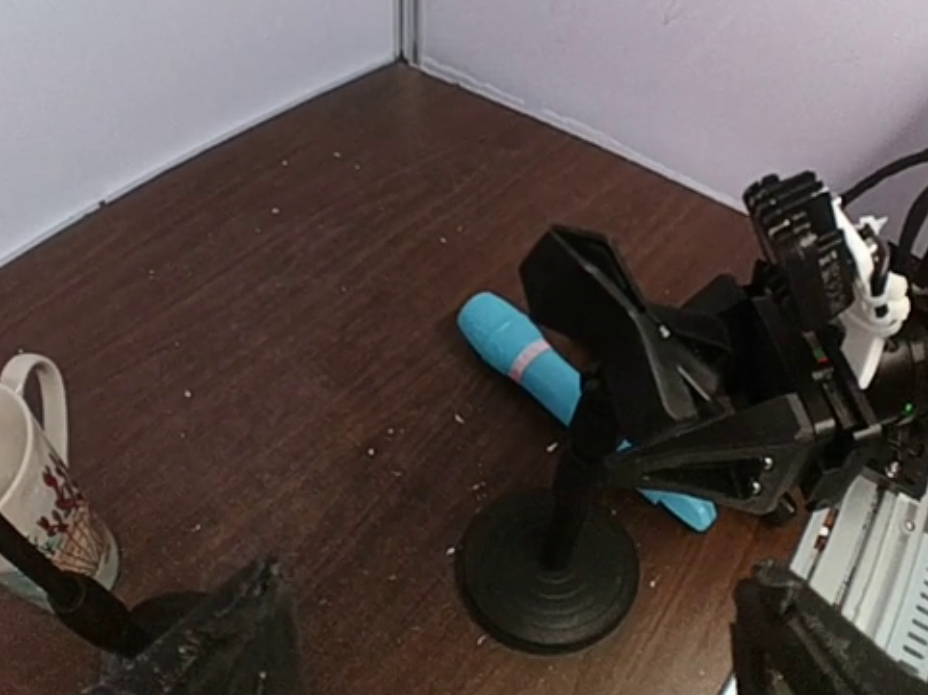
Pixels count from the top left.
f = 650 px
<question>If the camera moved only as far as the white mug located at (51,507) is away, would it still fall short of the light blue microphone located at (503,337)?</question>
<answer>Yes</answer>
<question>From the camera, which is not to the right of the other, the light blue microphone located at (503,337) or the white mug located at (51,507)?</question>
<answer>The white mug</answer>
<question>Consider two claims. First: the white mug located at (51,507) is farther from the lens than the light blue microphone located at (503,337). Second: the light blue microphone located at (503,337) is farther from the lens than the white mug located at (51,507). Which one is wrong, the second claim or the first claim?</question>
<answer>The first claim</answer>
<question>Suppose someone mistakenly exchanged the positions of the light blue microphone located at (503,337) and the white mug located at (51,507). Would the white mug located at (51,507) end up on the left or right of the light blue microphone located at (503,337) from this camera's view?</question>
<answer>Right</answer>
